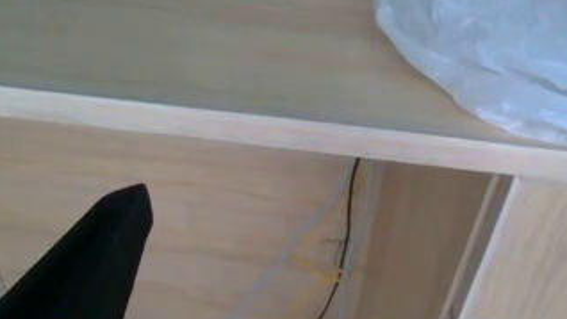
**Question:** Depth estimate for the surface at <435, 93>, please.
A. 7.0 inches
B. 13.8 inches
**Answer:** B

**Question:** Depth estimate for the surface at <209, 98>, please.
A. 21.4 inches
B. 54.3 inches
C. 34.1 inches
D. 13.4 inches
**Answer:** D

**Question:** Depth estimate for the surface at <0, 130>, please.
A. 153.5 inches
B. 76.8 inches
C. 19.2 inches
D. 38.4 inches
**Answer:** D

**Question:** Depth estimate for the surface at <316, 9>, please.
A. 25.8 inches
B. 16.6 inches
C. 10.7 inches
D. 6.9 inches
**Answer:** B

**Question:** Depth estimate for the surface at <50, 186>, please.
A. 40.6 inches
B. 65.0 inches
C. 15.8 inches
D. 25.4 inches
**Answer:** A

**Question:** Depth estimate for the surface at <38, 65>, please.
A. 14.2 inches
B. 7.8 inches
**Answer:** A

